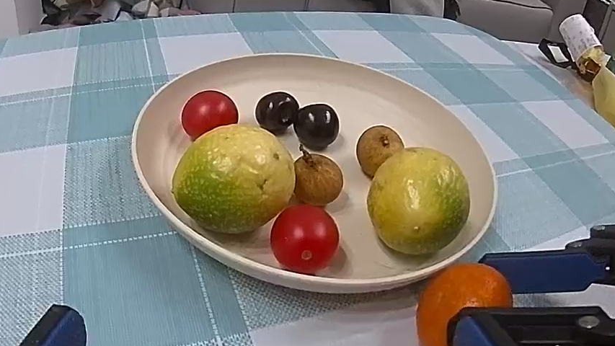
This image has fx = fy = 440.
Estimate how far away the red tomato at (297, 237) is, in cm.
17.5
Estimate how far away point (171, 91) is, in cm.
25.8
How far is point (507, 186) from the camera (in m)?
0.259
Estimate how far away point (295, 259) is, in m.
0.172
